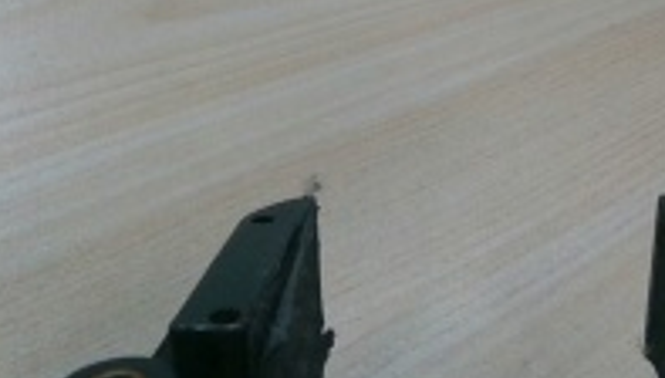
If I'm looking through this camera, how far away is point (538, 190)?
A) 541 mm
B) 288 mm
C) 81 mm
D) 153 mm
D
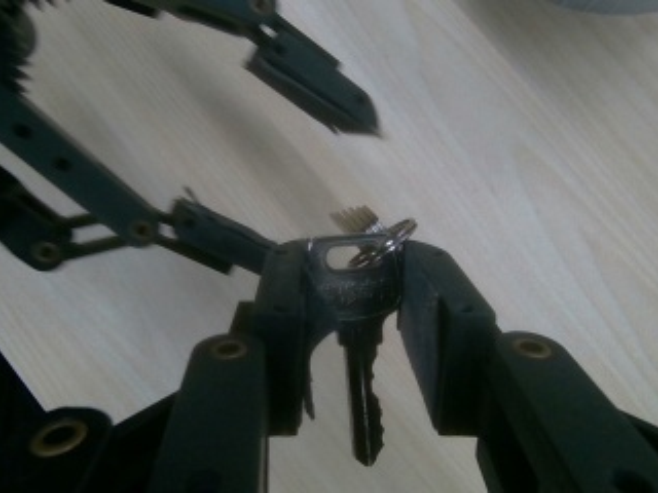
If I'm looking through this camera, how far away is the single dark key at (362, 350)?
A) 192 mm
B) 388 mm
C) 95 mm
C
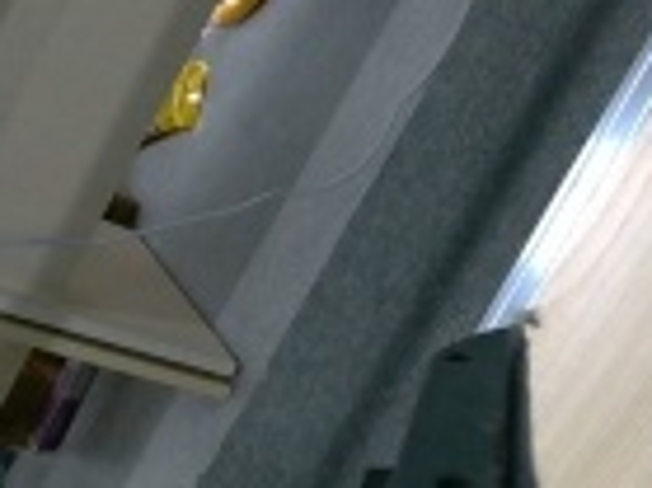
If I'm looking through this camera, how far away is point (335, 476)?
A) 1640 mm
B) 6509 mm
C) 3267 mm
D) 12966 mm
A
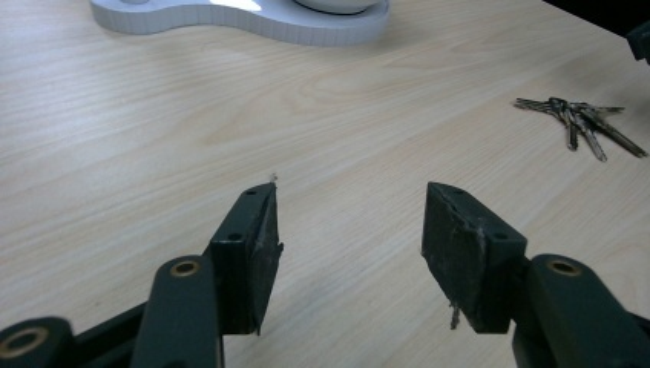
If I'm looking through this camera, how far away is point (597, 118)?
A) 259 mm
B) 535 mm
A
